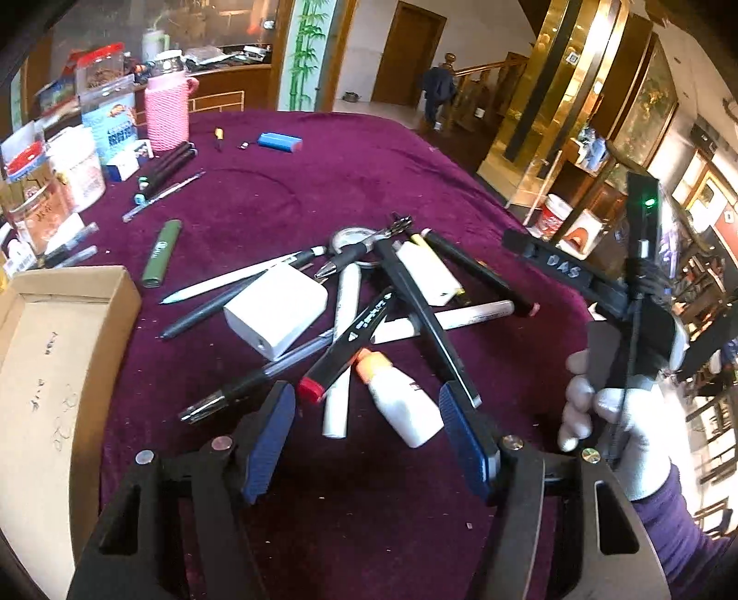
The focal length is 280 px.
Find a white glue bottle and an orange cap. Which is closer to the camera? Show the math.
White glue bottle: pixel (408, 409), depth ≈ 15.7 cm
Orange cap: pixel (370, 363), depth ≈ 17.8 cm
Depths: 15.7 < 17.8
Closer: white glue bottle
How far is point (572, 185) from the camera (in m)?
1.759
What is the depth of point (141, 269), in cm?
19.5
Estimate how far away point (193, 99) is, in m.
0.702
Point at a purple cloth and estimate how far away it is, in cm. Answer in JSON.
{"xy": [362, 515], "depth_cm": 13.1}
